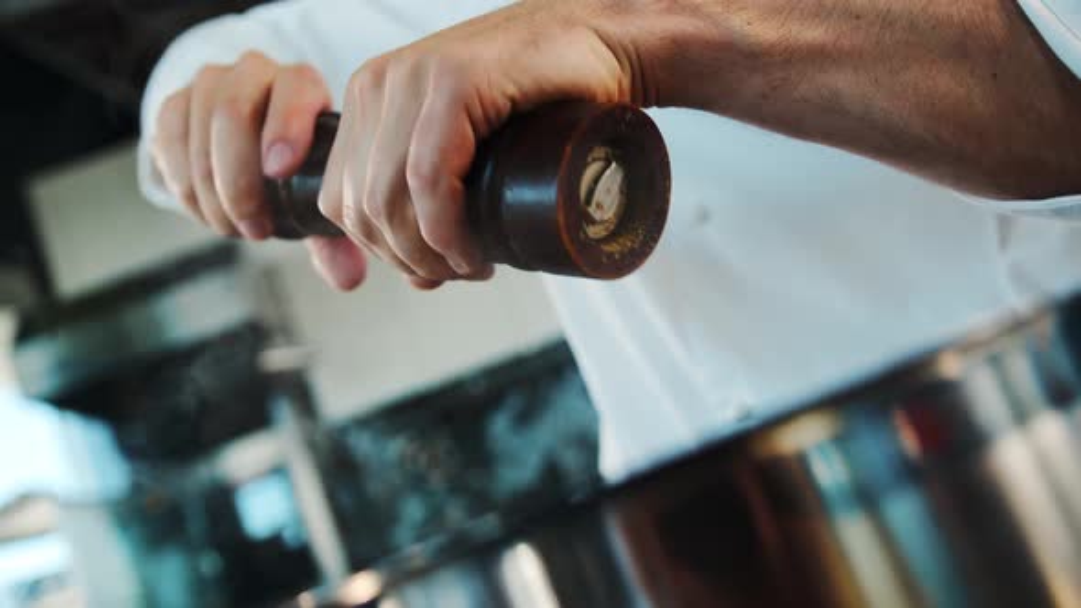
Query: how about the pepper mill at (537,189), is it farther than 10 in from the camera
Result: yes
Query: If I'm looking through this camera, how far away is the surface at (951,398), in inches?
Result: 31.2 in
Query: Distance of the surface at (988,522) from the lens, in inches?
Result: 31.1 in
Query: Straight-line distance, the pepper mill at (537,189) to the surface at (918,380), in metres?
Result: 0.263 m
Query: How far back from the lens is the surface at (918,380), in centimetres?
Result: 78.4 cm
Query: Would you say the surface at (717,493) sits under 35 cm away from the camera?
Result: no
